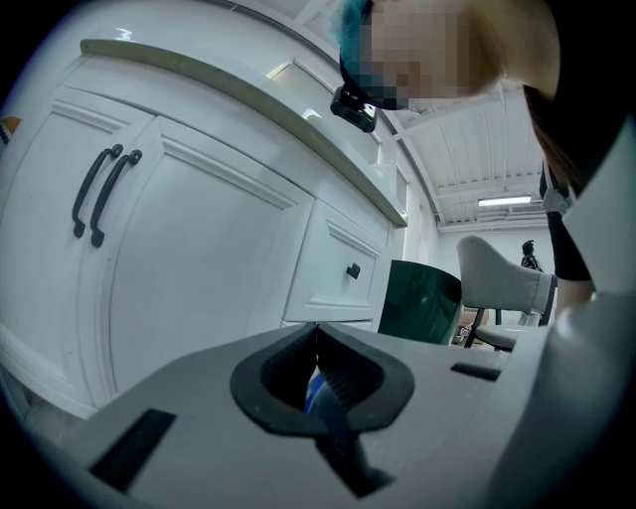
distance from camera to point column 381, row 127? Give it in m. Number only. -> 1.59
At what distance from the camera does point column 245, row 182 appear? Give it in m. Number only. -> 0.20
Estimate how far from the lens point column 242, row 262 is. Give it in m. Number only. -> 0.20
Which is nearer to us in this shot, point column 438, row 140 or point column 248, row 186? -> point column 248, row 186
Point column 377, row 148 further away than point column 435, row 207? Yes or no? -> no
